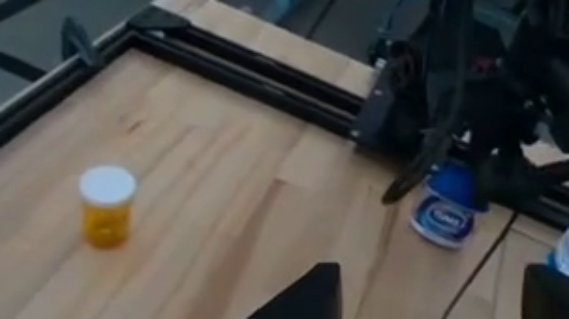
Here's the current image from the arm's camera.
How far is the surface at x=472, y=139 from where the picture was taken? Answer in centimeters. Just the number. 58.5
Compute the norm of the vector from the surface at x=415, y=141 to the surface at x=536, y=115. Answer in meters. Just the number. 0.234
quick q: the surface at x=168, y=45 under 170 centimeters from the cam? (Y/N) Y
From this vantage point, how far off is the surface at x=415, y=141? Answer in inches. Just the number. 30.0
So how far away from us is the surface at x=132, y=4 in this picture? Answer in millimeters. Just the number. 2720
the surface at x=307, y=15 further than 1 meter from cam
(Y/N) Y
